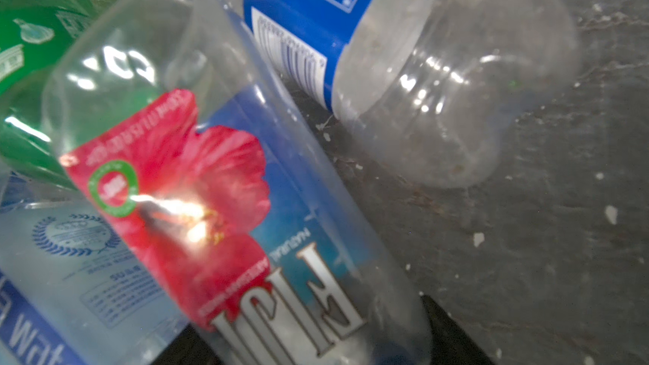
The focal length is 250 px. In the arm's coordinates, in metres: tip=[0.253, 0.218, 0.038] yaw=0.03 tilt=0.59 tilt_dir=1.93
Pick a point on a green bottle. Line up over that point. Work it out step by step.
Green bottle: pixel (36, 12)
Going straight down, the gripper lands at: (320, 305)
Offset right in the picture ≈ -0.108 m
Offset up in the picture ≈ 0.106 m
Picture right, in the arm's axes = (cos(yaw), sin(yaw)) = (cos(0.03), sin(0.03)) = (1.000, 0.030)
Picture up, in the arm's axes = (-sin(yaw), cos(yaw)) = (-0.030, 1.000)
Move = offset right * picture right + offset up * picture up = -0.108 * (1.000, 0.030) + 0.106 * (-0.030, 1.000) = (-0.111, 0.103) m
Goal = tip + move = (0.253, 0.218) + (-0.111, 0.103) = (0.142, 0.321) m
Distance to move = sqrt((-0.111)^2 + 0.103^2) = 0.151 m
Lined up before the move (within 0.02 m)? 0.151 >= 0.02, so no
